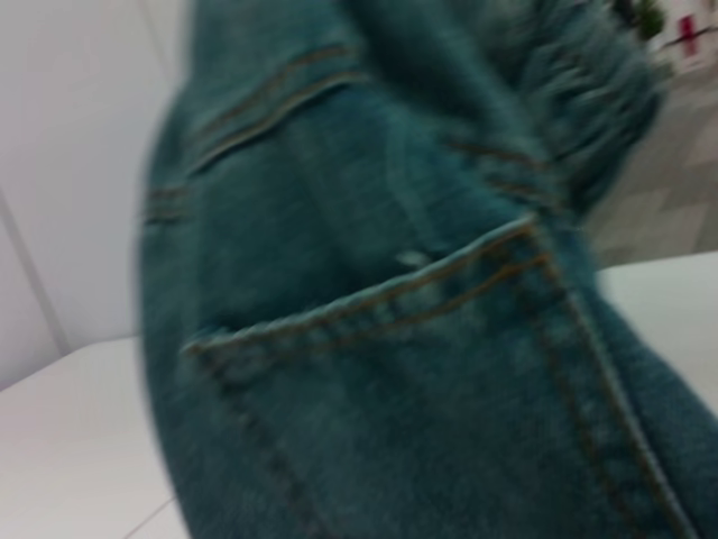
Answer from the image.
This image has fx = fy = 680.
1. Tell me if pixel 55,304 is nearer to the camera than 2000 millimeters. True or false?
true
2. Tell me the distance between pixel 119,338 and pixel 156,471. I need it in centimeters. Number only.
53.2
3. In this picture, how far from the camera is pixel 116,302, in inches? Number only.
38.7
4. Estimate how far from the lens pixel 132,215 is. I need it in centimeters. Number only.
90.7
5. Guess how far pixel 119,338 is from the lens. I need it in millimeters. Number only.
1011
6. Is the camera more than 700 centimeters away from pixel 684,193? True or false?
false
